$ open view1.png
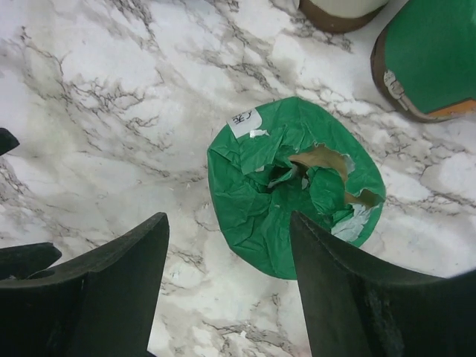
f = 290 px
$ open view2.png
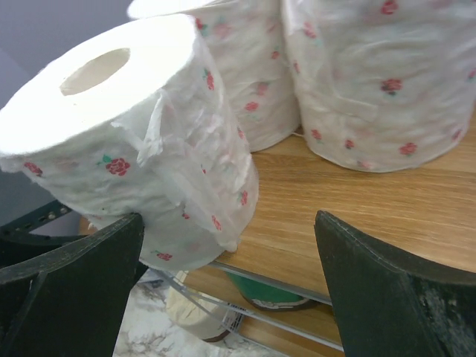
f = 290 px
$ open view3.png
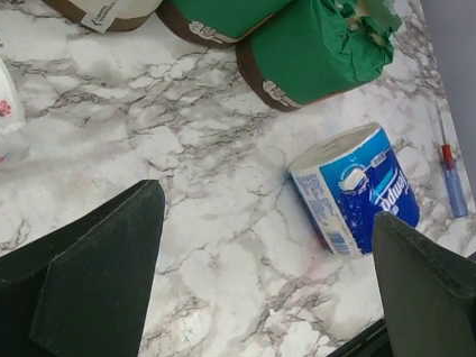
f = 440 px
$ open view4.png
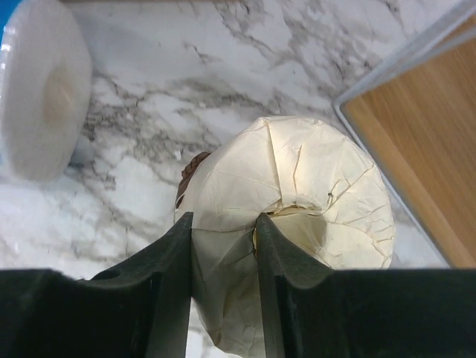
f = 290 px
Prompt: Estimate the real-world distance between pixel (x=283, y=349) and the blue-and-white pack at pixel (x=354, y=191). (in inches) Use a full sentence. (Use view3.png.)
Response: Going straight from pixel (x=283, y=349) to the blue-and-white pack at pixel (x=354, y=191) covers 7.0 in.

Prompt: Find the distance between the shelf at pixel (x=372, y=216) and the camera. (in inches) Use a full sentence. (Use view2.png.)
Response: Relative to the camera, the shelf at pixel (x=372, y=216) sits at a depth of 6.8 in.

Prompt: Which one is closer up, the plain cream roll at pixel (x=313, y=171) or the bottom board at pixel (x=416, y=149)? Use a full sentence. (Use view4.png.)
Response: When the plain cream roll at pixel (x=313, y=171) and the bottom board at pixel (x=416, y=149) are compared by distance to the camera, the closer is the plain cream roll.

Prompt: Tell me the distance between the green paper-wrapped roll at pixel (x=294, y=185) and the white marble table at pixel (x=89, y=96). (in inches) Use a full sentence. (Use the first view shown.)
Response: The distance separating the green paper-wrapped roll at pixel (x=294, y=185) and the white marble table at pixel (x=89, y=96) is roughly 9.5 in.

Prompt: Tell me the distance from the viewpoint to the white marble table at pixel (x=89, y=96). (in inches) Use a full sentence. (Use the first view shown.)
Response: The camera is separated from the white marble table at pixel (x=89, y=96) by 11.9 in.

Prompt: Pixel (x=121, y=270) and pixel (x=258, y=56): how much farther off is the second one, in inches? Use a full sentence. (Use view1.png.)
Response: With pixel (x=121, y=270) set to zero depth, pixel (x=258, y=56) sits at 8.0 in.

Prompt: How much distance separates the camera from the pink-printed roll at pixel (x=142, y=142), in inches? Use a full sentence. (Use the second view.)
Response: The camera is separated from the pink-printed roll at pixel (x=142, y=142) by 4.4 in.

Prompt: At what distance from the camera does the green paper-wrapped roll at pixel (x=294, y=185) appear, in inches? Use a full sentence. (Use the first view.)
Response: The camera's distance to the green paper-wrapped roll at pixel (x=294, y=185) comes out to 7.3 in.

